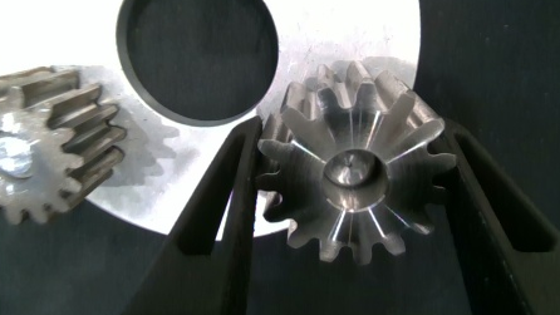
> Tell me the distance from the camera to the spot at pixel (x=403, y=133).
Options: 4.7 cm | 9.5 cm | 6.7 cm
9.5 cm
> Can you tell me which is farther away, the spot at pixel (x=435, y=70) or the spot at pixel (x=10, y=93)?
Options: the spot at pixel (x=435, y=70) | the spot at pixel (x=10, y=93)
the spot at pixel (x=435, y=70)
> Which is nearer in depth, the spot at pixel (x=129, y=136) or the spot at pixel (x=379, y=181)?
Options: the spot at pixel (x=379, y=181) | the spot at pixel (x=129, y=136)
the spot at pixel (x=379, y=181)
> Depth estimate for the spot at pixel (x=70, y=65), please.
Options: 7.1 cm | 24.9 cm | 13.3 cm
13.3 cm
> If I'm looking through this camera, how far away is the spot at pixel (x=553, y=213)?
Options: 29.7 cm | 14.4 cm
14.4 cm
